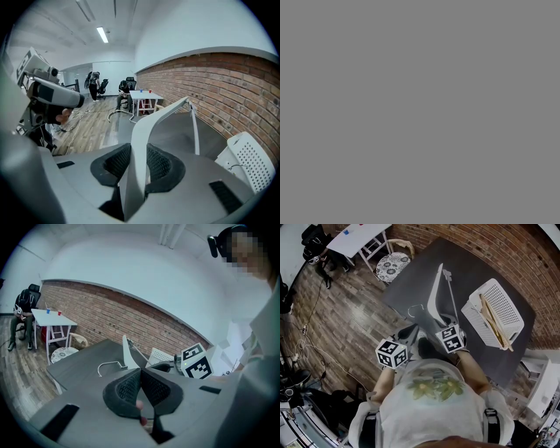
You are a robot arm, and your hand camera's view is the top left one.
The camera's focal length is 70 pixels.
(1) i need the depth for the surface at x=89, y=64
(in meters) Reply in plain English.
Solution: Maybe 2.89 m.
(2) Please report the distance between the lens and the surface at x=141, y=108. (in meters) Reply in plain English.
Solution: That's 1.27 m.
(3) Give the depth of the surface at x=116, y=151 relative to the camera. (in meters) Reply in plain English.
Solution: About 0.08 m from the camera.
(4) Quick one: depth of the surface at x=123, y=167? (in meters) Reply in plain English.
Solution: Around 0.08 m.
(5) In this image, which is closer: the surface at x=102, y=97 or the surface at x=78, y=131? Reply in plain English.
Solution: The surface at x=78, y=131, by the look of it.
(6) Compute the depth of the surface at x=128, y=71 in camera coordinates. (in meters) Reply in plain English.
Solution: Maybe 3.46 m.
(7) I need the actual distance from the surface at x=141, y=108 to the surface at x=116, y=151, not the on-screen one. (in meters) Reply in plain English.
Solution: About 1.20 m, straight-line.
